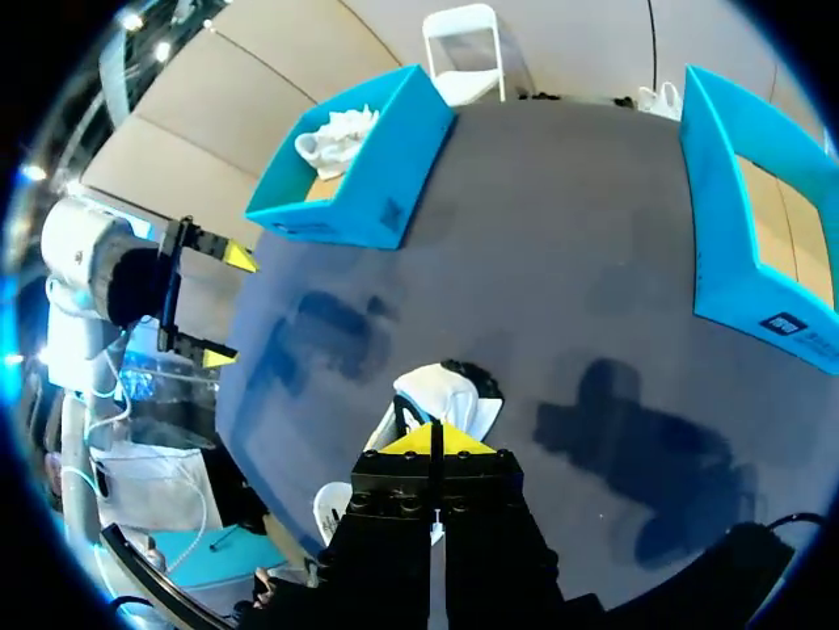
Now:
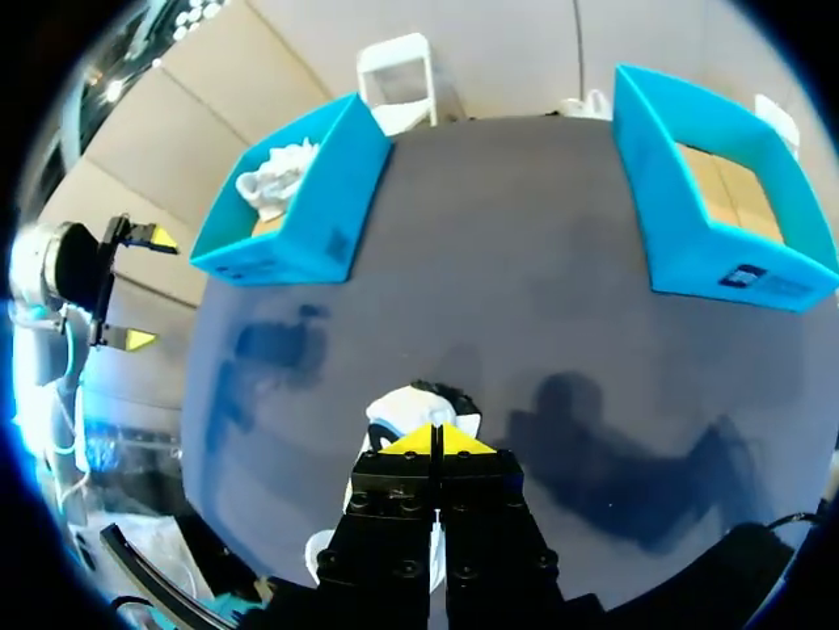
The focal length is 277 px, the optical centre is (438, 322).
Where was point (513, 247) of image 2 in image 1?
[564, 240]
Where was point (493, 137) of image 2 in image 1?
[558, 121]
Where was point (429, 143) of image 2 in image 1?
[493, 119]
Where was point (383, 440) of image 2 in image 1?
[405, 411]
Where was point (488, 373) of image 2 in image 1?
[519, 361]
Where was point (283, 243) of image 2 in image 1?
[338, 209]
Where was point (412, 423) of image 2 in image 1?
[433, 402]
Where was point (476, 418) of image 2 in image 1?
[498, 402]
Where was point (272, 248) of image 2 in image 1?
[326, 213]
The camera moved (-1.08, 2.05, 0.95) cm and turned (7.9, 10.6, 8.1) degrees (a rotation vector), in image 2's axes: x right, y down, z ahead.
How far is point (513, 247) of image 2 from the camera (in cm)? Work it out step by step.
In image 1: (564, 240)
Lens distortion: too large to triangulate
Depth by eye ≈ 32.0 cm
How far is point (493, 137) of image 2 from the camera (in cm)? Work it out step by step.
In image 1: (558, 121)
Lens distortion: too large to triangulate
Depth by eye ≈ 38.1 cm
